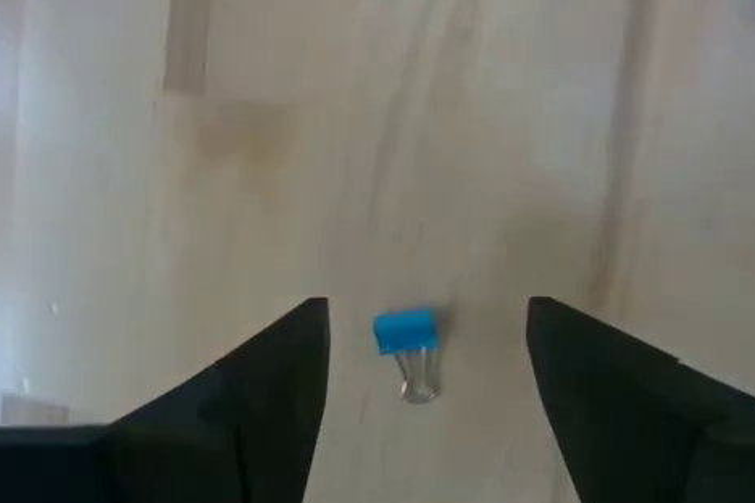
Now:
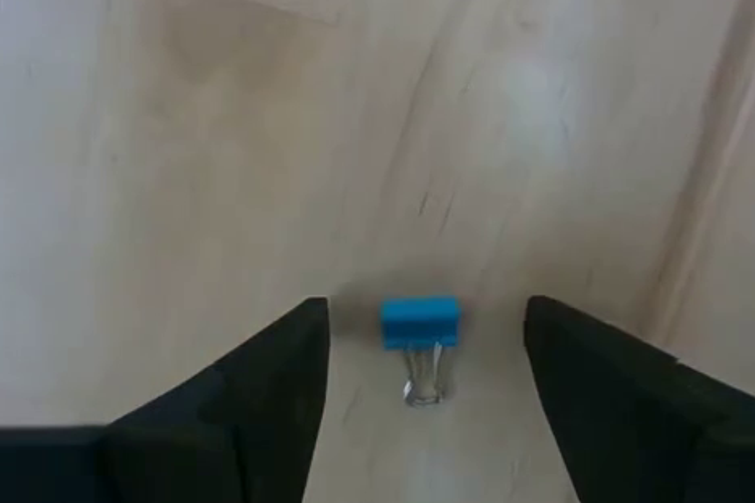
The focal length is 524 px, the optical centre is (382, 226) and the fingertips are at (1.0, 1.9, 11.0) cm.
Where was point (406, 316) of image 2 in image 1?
[395, 326]
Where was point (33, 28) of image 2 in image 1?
[106, 141]
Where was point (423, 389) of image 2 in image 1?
[417, 388]
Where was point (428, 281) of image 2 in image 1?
[410, 297]
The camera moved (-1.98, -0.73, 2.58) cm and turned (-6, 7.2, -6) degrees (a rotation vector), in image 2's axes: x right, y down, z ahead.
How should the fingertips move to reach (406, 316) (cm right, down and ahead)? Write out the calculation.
Same point in image 1: (395, 326)
Lens distortion: small
With the camera's turn undone = (395, 326) rotated by (6, -7.2, 6) degrees = (322, 268)
Parallax in x = 322 - 406 = -84 px
Pixels from centre = 322 - 382 = -60 px
Depth = (focal length * move right - pixels from centre * move ahead) / parallax = (524 * (-1.98) - (-60) * 2.58) / (-84) = (-1037.52 - (-154.8)) / (-84) = -882.72 / (-84) = 10.5 cm
Right of the camera = (x - centre x) * depth / focal length = (406 - 382) * 10.5 / 524 = 0.5 cm
Down from the camera = (y - centre y) * depth / focal length = (316 - 226) * 10.5 / 524 = 1.8 cm
From the fingertips = (right, down, depth) - fingertips = (0.5, 1.8, 10.5) - (1.0, 1.9, 11.0) = (-0.5, -0.1, -0.5) cm
Between the fingers? yes
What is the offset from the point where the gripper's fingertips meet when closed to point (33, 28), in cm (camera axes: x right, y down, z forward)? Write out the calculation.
Same point in image 1: (106, 141)
Lens distortion: small, but the parallax is too slight for a reliable depth
Depth ~ 9.8 cm
Right of the camera = (x - centre x) * depth / focal length = (33 - 382) * 9.8 / 524 = -6.5 cm
Down from the camera = (y - centre y) * depth / focal length = (28 - 226) * 9.8 / 524 = -3.7 cm
From the fingertips = (right, down, depth) - fingertips = (-6.5, -3.7, 9.8) - (1.0, 1.9, 11.0) = (-7.5, -5.6, -1.2) cm
Between the fingers? no
